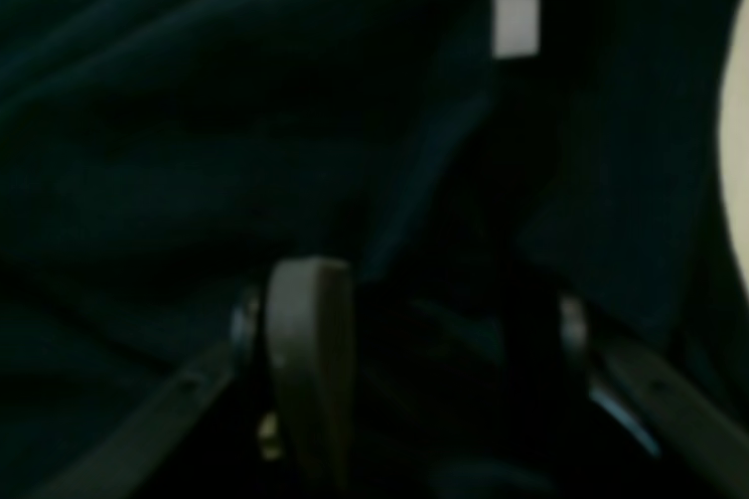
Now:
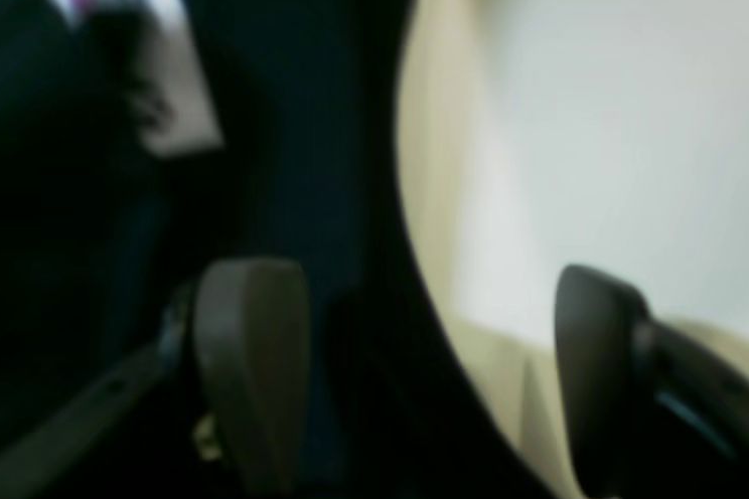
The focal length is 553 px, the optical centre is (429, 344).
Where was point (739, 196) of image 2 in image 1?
out of view
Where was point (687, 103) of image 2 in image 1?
out of view
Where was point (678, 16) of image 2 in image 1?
out of view
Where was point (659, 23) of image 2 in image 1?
out of view
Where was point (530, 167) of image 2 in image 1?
out of view
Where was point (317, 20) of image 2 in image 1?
out of view
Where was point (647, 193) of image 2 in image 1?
out of view
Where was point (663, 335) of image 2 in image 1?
on the gripper
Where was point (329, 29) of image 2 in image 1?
out of view
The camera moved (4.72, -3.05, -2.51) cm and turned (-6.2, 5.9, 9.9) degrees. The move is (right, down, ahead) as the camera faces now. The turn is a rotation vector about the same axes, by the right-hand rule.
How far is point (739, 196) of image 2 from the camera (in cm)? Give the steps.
In image 1: out of view, so can't triangulate
Depth: about 14.2 cm
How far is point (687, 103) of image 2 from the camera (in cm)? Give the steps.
In image 1: out of view, so can't triangulate
Depth: about 14.2 cm
